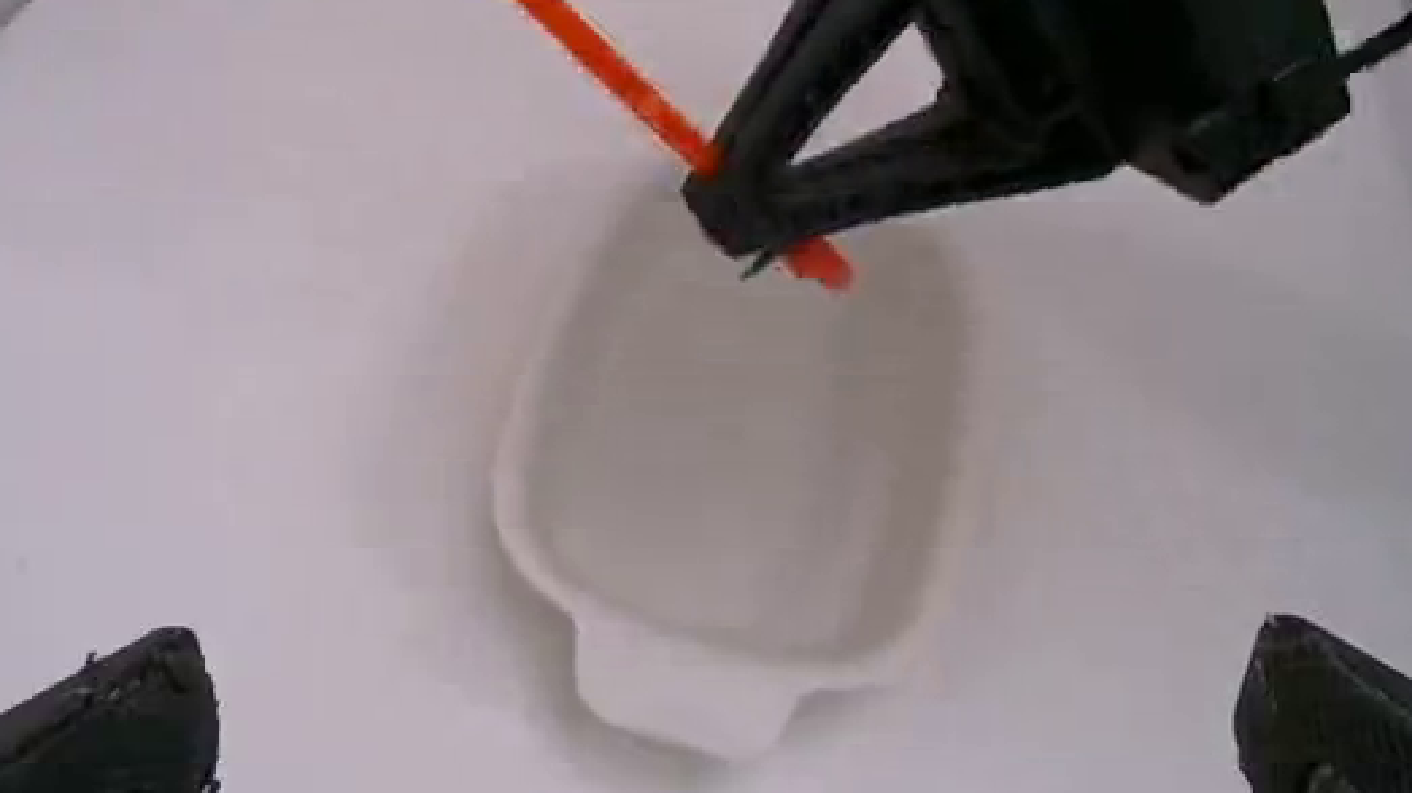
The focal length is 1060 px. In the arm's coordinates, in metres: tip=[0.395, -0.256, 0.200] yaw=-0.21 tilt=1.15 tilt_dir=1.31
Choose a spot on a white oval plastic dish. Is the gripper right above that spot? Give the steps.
White oval plastic dish: pixel (722, 489)
Going straight down, the gripper lands: below the image
Error right in the image ≈ 0.025 m
Error up in the image ≈ 0.145 m
Image right, in the arm's axes = (cos(yaw), sin(yaw)) = (cos(-0.21), sin(-0.21)) = (0.978, -0.208)
Image up, in the arm's axes = (-sin(yaw), cos(yaw)) = (0.208, 0.978)
Move = error right × image right + error up × image up = 0.025 × (0.978, -0.208) + 0.145 × (0.208, 0.978) = (0.055, 0.137) m
Goal = tip + move = (0.395, -0.256) + (0.055, 0.137) = (0.450, -0.119) m
Length of the move = √(0.055² + 0.137²) = 0.148 m
Lined up (within 0.02 m)? 0.148 ≥ 0.02, so no
